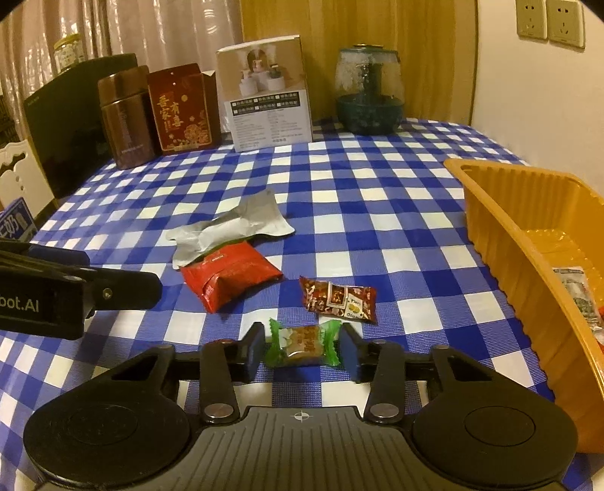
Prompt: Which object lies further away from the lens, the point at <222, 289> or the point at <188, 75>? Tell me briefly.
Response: It's the point at <188, 75>.

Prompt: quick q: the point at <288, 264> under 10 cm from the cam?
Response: No.

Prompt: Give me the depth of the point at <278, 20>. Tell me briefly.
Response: Maybe 39.1 cm.

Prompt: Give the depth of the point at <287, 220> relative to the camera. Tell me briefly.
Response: I'd say 27.3 cm.

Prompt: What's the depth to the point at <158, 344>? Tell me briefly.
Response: 17.4 cm or so.

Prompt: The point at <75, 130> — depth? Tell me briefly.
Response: Estimated at 53.9 cm.

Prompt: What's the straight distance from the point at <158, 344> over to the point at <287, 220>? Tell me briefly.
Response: About 16.4 cm apart.

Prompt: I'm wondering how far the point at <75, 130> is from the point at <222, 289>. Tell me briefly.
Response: The distance is about 77.9 cm.

